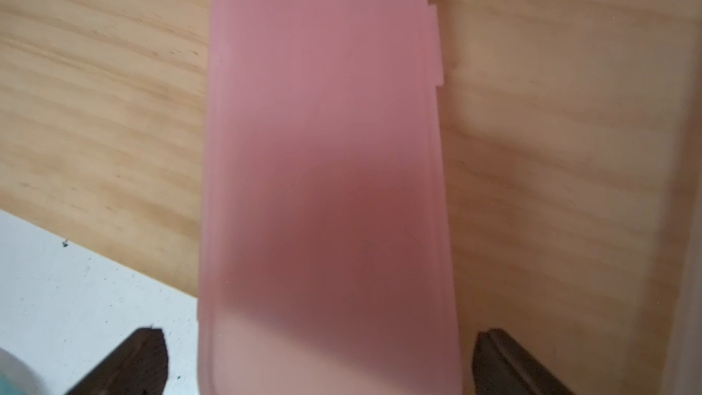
**Question:** on the wrist cam picture how far up or down is the pink pencil case at x=319, y=112 from where the fingers aim
**Answer:** Up 4.8 centimeters

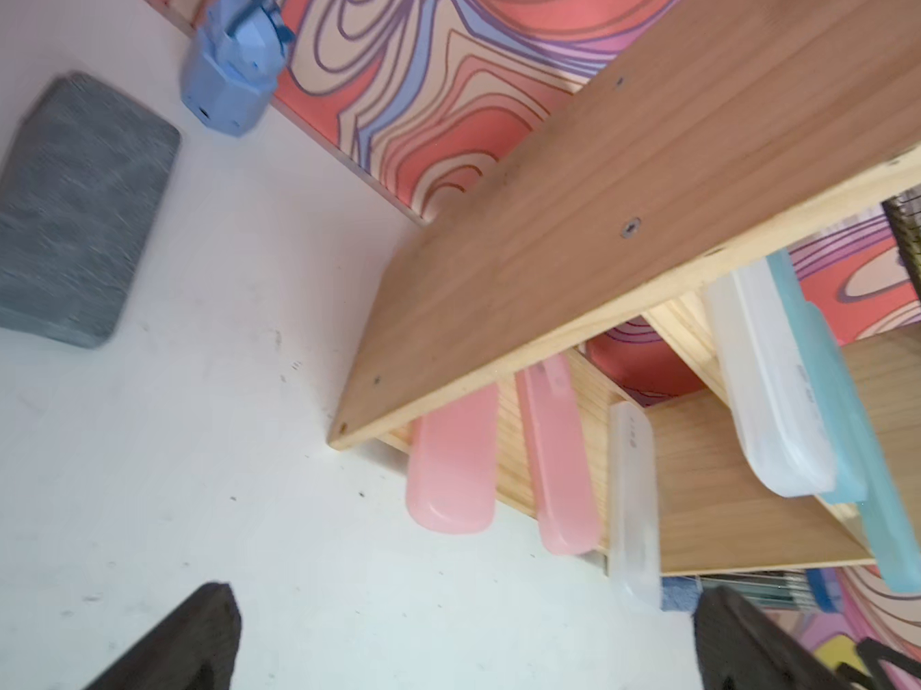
**Question:** on the wrist cam picture how far up or down is the grey felt eraser block at x=68, y=209 from where the fingers aim
**Answer:** Up 3.8 centimeters

